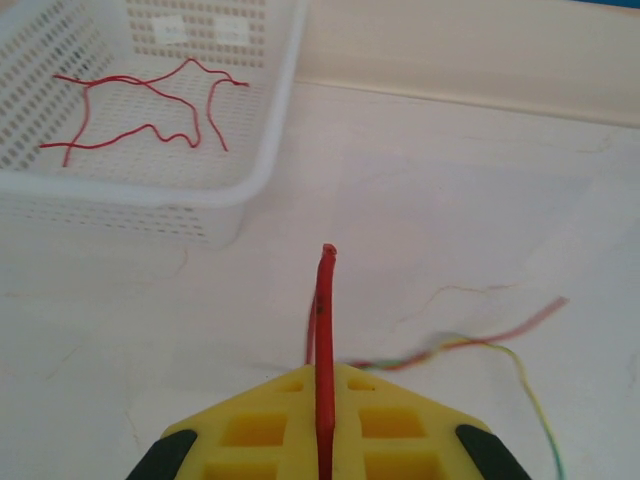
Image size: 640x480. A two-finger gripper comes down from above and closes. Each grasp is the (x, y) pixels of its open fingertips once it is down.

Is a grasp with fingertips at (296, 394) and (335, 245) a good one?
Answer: Yes

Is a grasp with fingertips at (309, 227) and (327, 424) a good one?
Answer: Yes

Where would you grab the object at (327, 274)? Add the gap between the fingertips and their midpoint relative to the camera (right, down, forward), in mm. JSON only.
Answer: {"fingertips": [[273, 304], [362, 316]], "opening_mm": 26, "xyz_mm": [-1, 21, 116]}

